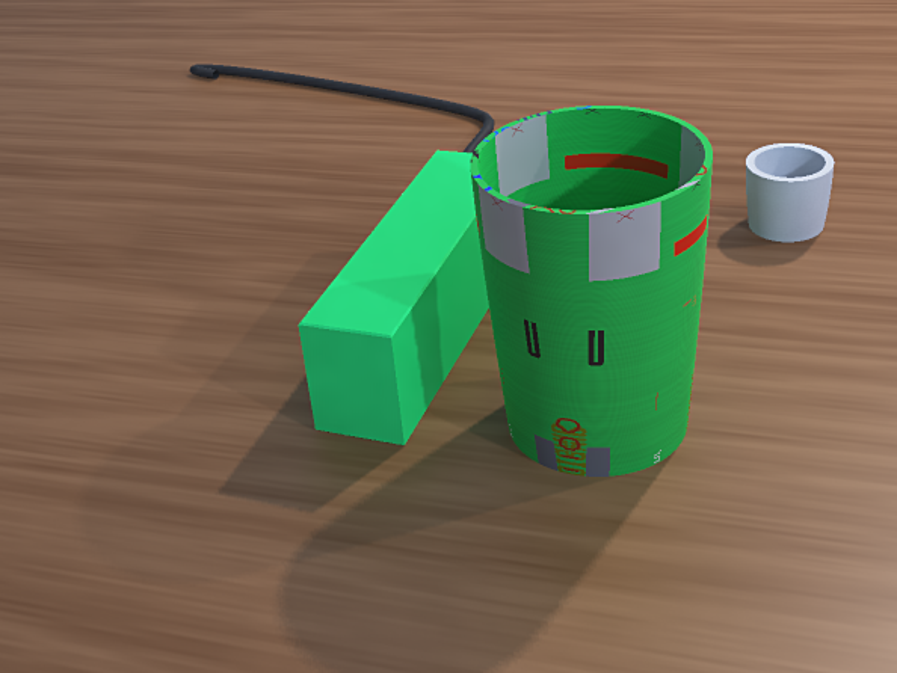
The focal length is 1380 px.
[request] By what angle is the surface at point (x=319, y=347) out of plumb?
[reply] Around 0°.
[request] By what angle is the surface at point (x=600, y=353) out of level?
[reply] Around 86°.
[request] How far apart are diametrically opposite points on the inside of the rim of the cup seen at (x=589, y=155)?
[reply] Around 3 inches.
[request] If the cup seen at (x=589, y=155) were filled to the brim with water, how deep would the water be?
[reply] Around 4 inches.
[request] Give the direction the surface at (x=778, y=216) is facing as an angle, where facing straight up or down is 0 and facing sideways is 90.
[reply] Around 85°.
